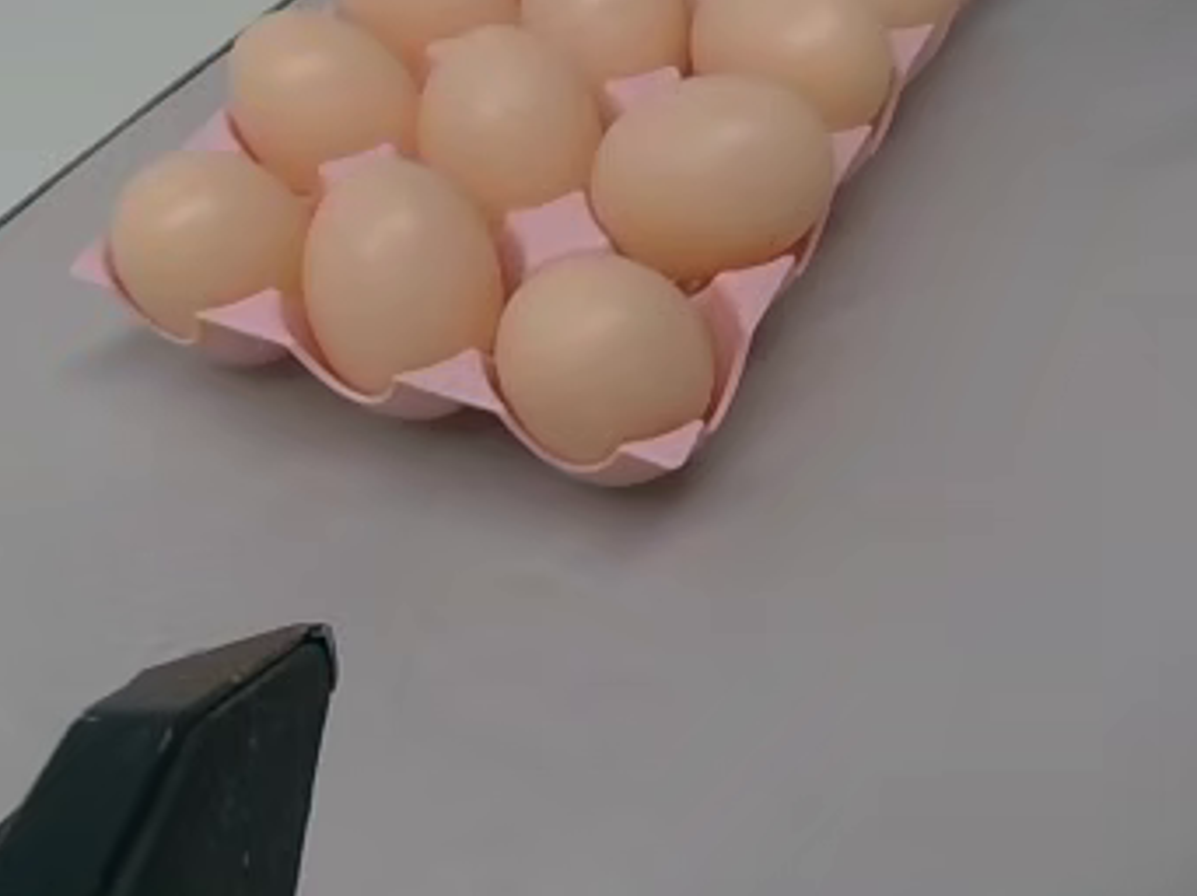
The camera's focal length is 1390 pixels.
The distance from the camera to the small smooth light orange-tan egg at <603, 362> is 24.4 cm.
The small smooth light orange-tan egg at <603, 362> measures 3.9 cm across.
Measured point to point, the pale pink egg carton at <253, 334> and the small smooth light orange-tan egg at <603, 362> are 6.7 cm apart.
